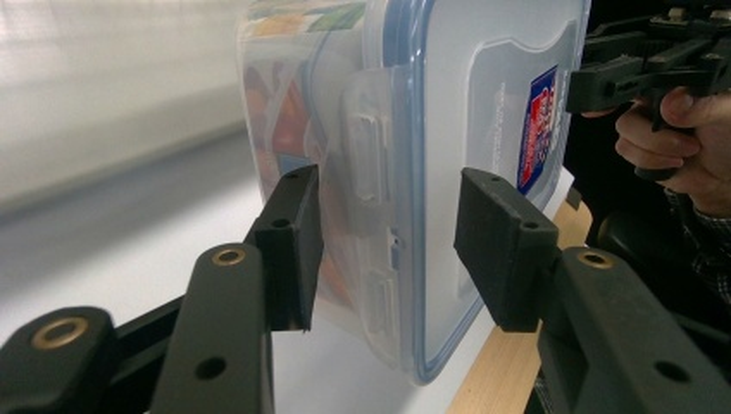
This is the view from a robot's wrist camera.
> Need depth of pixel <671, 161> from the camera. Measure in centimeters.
25.6 cm
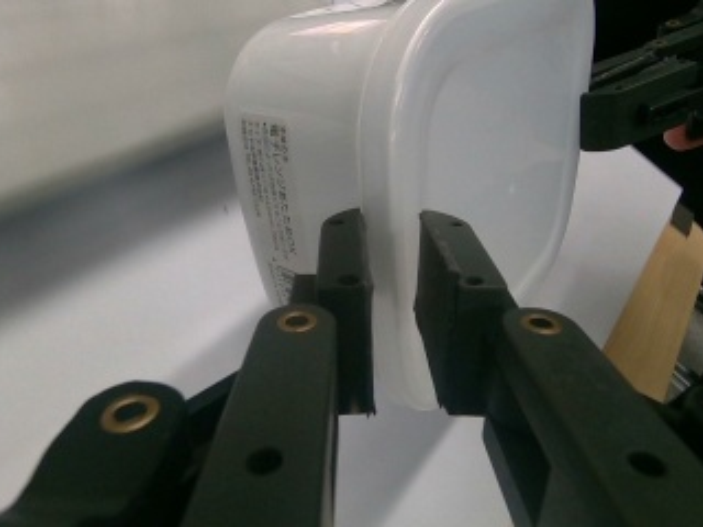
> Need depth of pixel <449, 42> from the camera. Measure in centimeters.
11.8 cm
